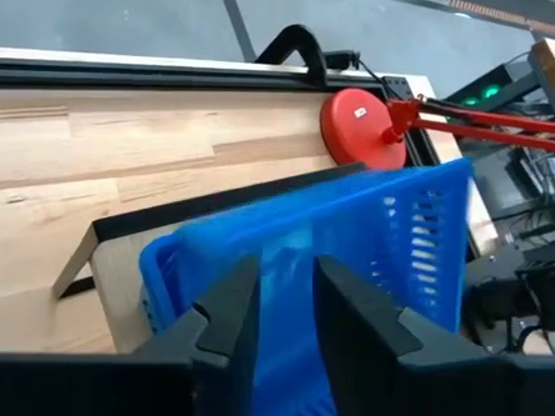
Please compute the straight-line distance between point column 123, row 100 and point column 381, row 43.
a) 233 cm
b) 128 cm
a)
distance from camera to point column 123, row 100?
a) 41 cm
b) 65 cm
a)
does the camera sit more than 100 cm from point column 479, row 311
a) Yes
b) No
b)
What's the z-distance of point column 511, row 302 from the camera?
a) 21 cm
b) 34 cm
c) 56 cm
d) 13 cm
c)
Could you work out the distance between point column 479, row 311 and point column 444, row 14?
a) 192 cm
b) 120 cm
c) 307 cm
c)
